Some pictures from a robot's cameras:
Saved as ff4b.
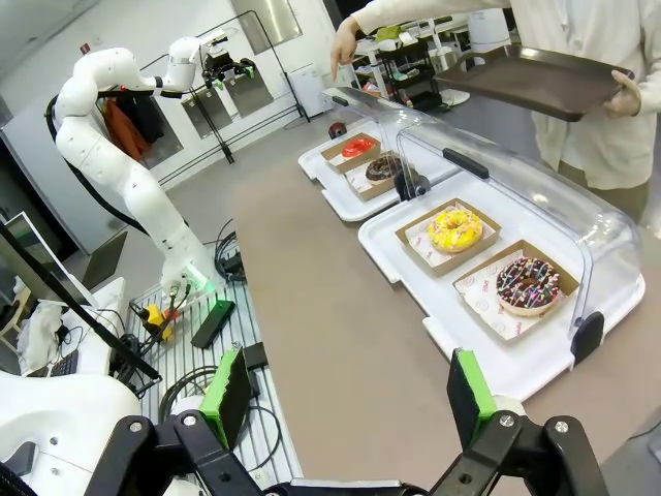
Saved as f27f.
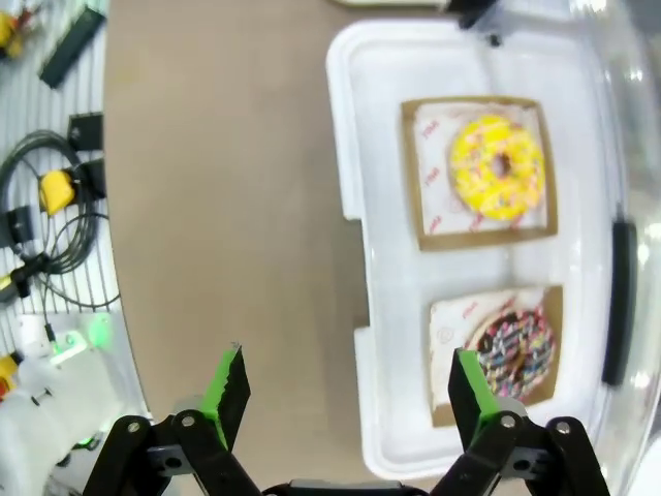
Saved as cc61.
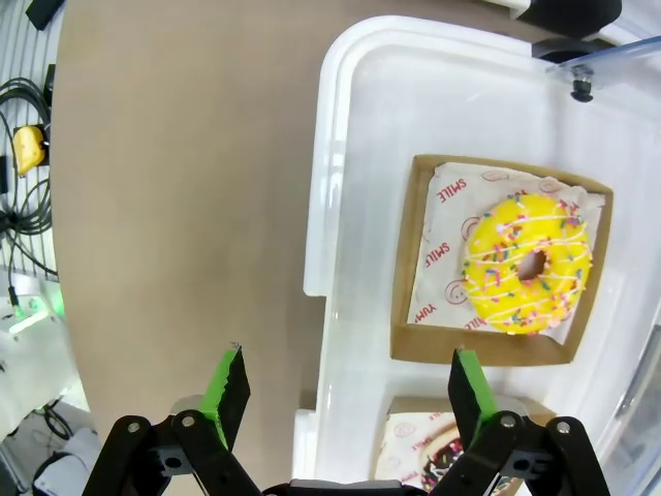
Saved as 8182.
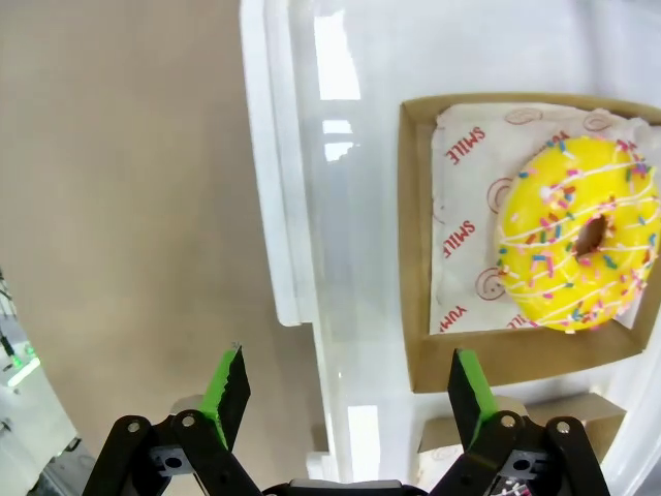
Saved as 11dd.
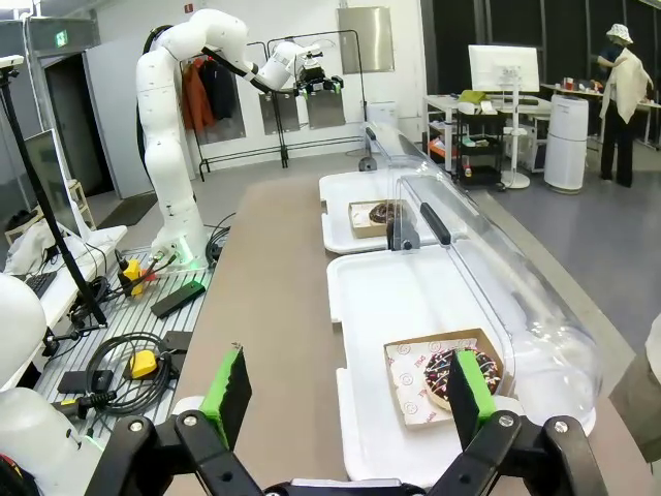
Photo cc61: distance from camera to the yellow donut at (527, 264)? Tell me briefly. 22.6 centimeters, roughly.
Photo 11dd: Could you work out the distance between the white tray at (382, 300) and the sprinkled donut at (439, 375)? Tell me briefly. Around 20.6 centimeters.
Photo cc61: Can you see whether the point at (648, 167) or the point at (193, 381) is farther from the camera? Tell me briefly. Farther: the point at (193, 381)
